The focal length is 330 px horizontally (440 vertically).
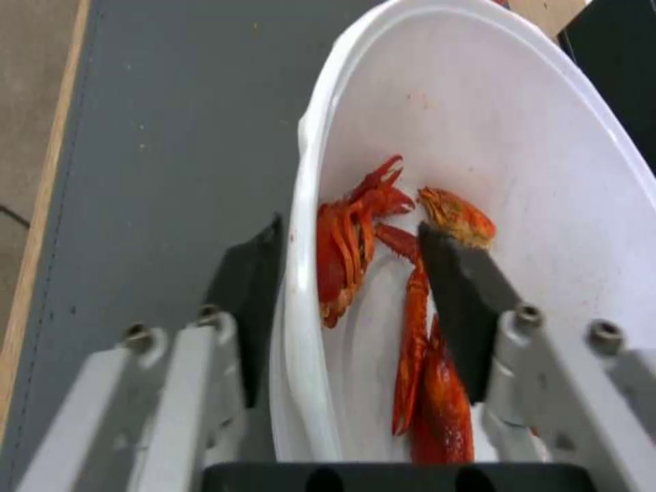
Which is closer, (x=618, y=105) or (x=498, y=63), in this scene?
(x=498, y=63)

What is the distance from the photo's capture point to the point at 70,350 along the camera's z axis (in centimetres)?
12.0

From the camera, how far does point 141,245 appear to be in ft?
0.463

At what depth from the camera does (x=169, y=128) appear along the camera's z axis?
0.530 feet

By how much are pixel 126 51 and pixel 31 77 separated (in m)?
0.884

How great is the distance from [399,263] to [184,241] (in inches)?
4.70

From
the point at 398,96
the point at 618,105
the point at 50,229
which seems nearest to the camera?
the point at 50,229

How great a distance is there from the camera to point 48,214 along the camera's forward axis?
0.128 meters

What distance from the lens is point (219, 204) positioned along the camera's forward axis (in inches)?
6.38

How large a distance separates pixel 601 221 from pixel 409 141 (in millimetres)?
119

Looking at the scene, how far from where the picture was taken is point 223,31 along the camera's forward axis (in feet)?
0.629

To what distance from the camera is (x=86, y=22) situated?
15.8cm

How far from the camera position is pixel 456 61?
0.159 meters

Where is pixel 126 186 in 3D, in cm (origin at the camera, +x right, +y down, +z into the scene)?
(-8.9, -1.9, 14.5)

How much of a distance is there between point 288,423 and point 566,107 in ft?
0.614

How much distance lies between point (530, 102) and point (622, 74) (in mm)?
327

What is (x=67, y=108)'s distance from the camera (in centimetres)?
14.3

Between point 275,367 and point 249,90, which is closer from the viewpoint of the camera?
point 275,367

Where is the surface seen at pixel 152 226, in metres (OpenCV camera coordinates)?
(-0.078, -0.006, 0.145)

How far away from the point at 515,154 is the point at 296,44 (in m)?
0.145

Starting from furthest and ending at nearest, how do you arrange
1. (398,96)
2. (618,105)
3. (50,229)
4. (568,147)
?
(618,105), (568,147), (398,96), (50,229)

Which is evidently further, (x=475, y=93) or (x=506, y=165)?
(x=506, y=165)

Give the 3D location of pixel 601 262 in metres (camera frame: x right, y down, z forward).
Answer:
(0.163, 0.008, 0.196)
